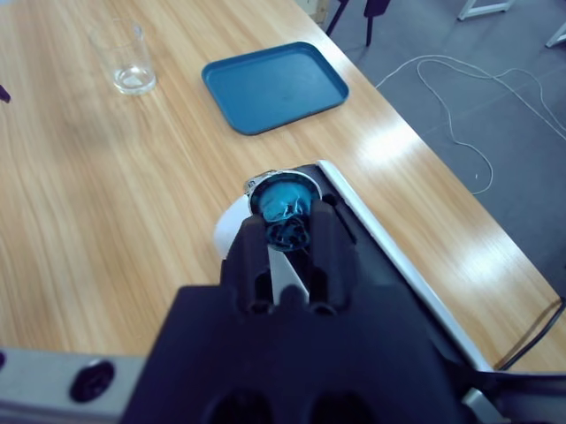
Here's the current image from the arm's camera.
depth from camera for the surface at x=510, y=349
Looks like 0.353 m.
Measure how far the surface at x=456, y=196 and the surface at x=420, y=19 are from each other.
Close to 2.410 m.
Give me the direct distance from the surface at x=423, y=29 to the surface at x=498, y=95.
Looks like 0.779 m.
Looking at this photo, what's the depth of the surface at x=314, y=118?
Its depth is about 0.471 m.
Camera distance of the surface at x=111, y=145?
It's about 0.390 m away.
Which of the surface at x=456, y=196 and the surface at x=420, y=19 is at the front, depth-wise?
Closer: the surface at x=456, y=196
For this image, determine the depth of the surface at x=498, y=95.
Somewhere near 1.825 m.
From this vantage point, how far off is the surface at x=423, y=29?
Around 2.026 m.
